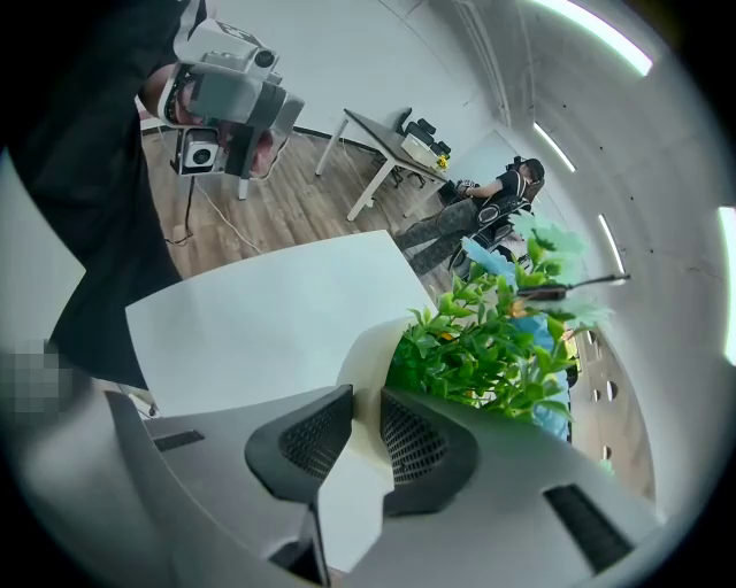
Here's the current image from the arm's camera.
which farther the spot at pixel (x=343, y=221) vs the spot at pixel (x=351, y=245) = spot at pixel (x=343, y=221)
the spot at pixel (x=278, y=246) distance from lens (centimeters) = 111
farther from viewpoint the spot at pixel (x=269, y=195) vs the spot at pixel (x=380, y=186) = spot at pixel (x=380, y=186)
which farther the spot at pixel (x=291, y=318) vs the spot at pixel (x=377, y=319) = spot at pixel (x=377, y=319)
